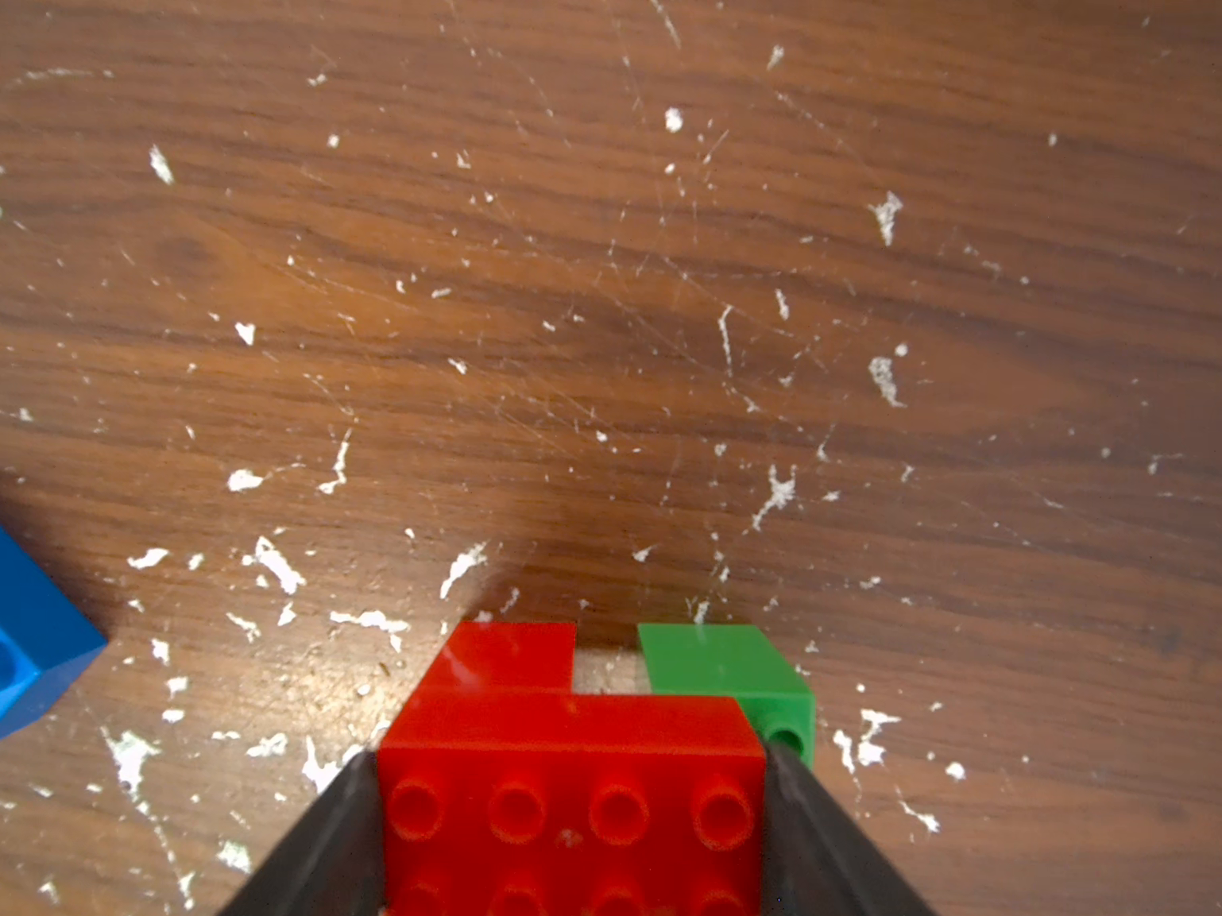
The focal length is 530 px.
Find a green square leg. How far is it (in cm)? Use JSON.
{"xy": [725, 668], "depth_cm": 11.7}
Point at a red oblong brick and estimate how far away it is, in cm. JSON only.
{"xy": [571, 813], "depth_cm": 8.5}
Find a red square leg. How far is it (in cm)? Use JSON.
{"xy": [502, 656], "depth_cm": 12.1}
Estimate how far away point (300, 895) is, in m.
0.065
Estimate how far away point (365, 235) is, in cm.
13.8
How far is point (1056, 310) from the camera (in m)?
0.131
